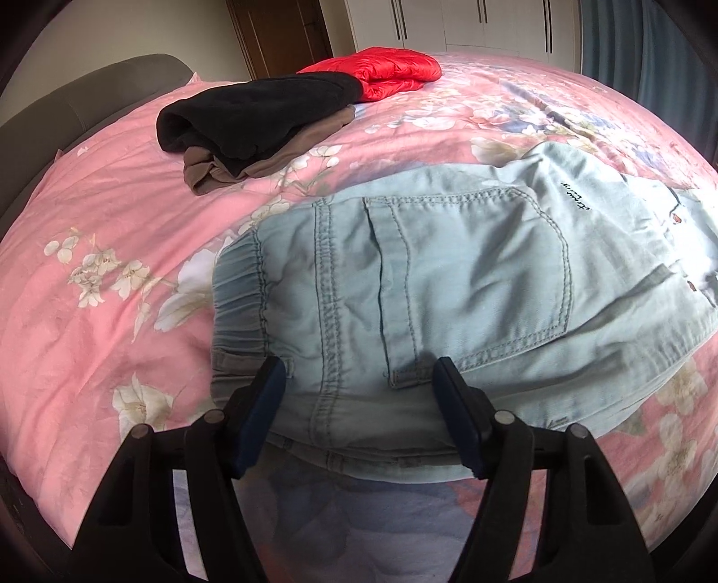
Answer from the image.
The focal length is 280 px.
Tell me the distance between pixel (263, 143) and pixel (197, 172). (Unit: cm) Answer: approx. 12.3 cm
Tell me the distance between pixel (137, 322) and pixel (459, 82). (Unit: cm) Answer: approx. 65.5 cm
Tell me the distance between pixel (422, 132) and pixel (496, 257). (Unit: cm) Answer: approx. 23.1 cm
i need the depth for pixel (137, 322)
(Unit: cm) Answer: approx. 18.4 cm
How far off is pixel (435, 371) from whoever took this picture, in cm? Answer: approx. 10.0 cm
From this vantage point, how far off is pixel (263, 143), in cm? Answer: approx. 26.9 cm
